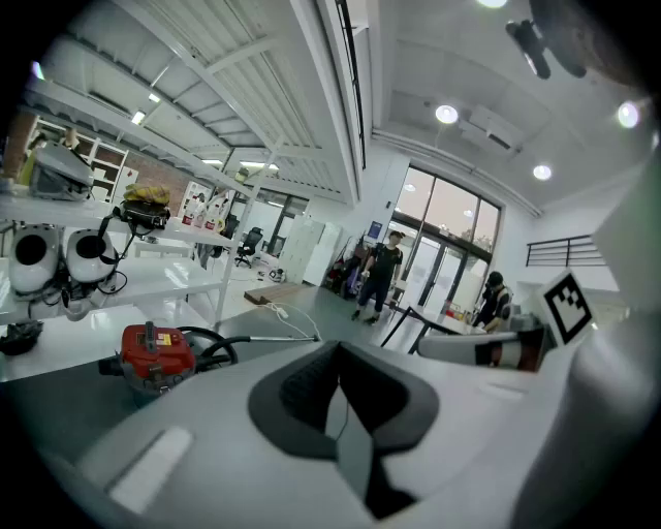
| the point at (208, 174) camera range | 0.70 m. |
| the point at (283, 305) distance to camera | 2.11 m. |
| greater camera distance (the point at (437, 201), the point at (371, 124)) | The point at (437, 201). |
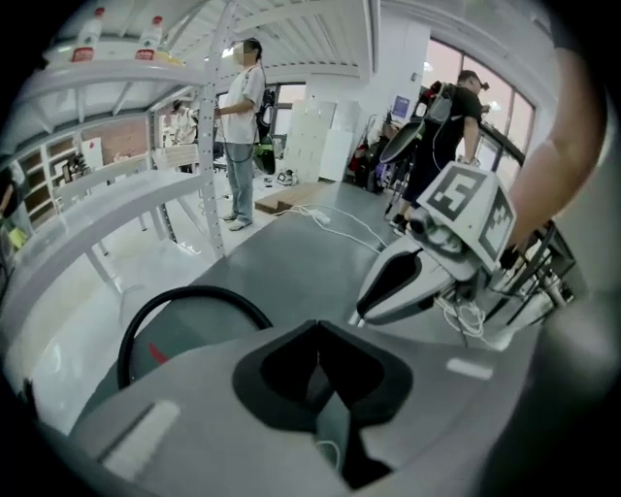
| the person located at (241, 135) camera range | 0.97 m. |
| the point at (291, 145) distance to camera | 2.91 m. |
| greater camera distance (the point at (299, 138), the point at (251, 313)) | The point at (299, 138). |
